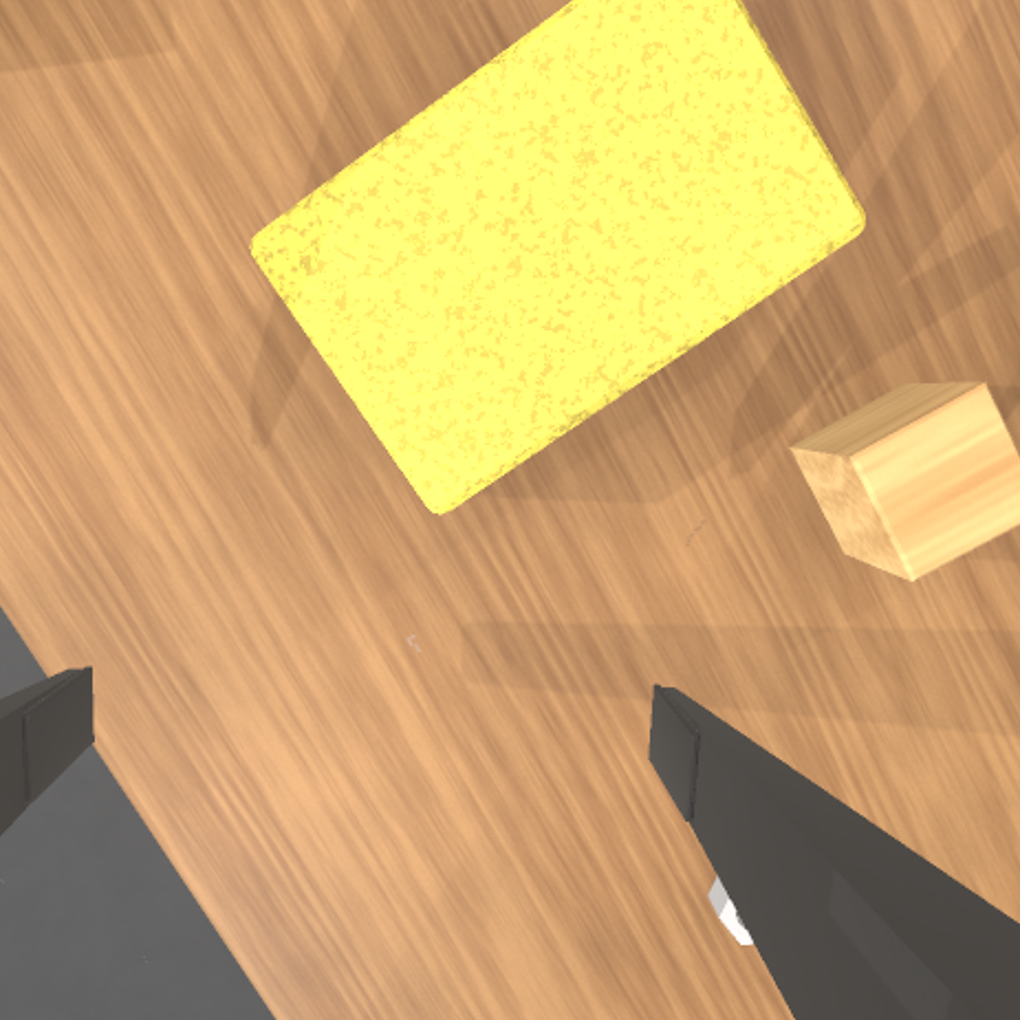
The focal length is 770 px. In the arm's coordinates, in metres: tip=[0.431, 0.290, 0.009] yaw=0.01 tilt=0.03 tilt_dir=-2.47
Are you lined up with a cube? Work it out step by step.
Cube: pixel (919, 476)
Spot straight below the gripper: (391, 641)
Error right in the image ~ 0.102 m
Error up in the image ~ 0.045 m
Image right, in the arm's axes = (cos(yaw), sin(yaw)) = (cos(0.01), sin(0.01)) = (1.000, 0.010)
Image up, in the arm's axes = (-sin(yaw), cos(yaw)) = (-0.010, 1.000)
Move = error right * image right + error up * image up = 0.102 * (1.000, 0.010) + 0.045 * (-0.010, 1.000) = (0.102, 0.046) m
New position = tip + move = (0.431, 0.290) + (0.102, 0.046) = (0.533, 0.336) m
Distance to move = sqrt(0.102**2 + 0.046**2) = 0.112 m
Lined up (within 0.02 m)? 0.112 >= 0.02, so no
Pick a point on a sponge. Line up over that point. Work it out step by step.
Sponge: pixel (560, 228)
Spot straight below the gripper: (391, 641)
Error right in the image ~ 0.032 m
Error up in the image ~ 0.089 m
Image right, in the arm's axes = (cos(yaw), sin(yaw)) = (cos(0.01), sin(0.01)) = (1.000, 0.010)
Image up, in the arm's axes = (-sin(yaw), cos(yaw)) = (-0.010, 1.000)
Move = error right * image right + error up * image up = 0.032 * (1.000, 0.010) + 0.089 * (-0.010, 1.000) = (0.031, 0.089) m
New position = tip + move = (0.431, 0.290) + (0.031, 0.089) = (0.462, 0.379) m
Distance to move = sqrt(0.031**2 + 0.089**2) = 0.094 m
Lined up before moving (within 0.02 m)? 0.094 >= 0.02, so no
